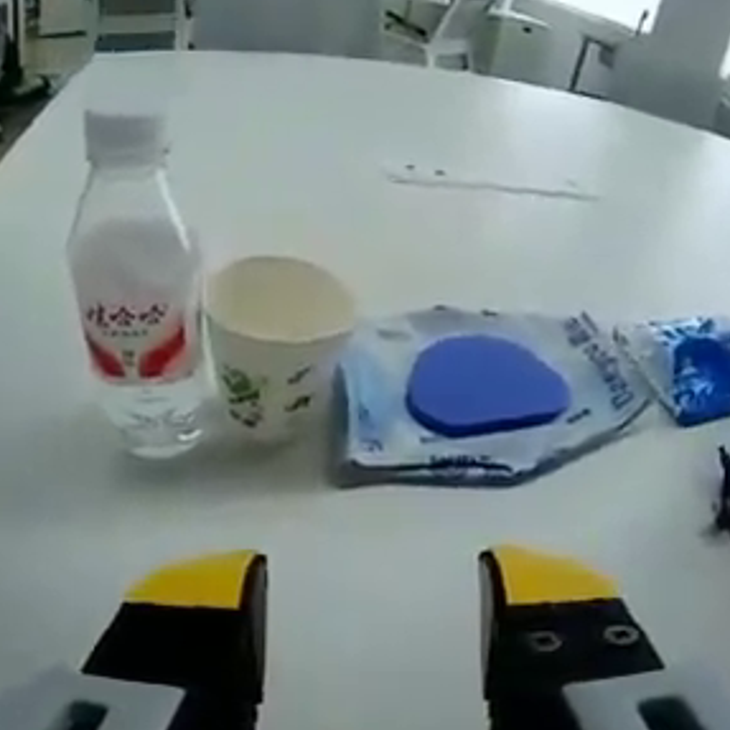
If the paper cup should be pushed toward the blue disc, do the fingers go on its right or left side in the camera image?
left
For a person standing opposite the camera and facing it, which side of the blue disc is the blue wipes pack on from their point of view, right or left?
left
If the paper cup and the blue wipes pack were swept leftward together in the camera's view, which of the paper cup or the blue wipes pack would be at the back, liable to be bumped from behind?
the blue wipes pack
Would a camera move just long enough to touch the blue wipes pack be too short to touch the paper cup?
no
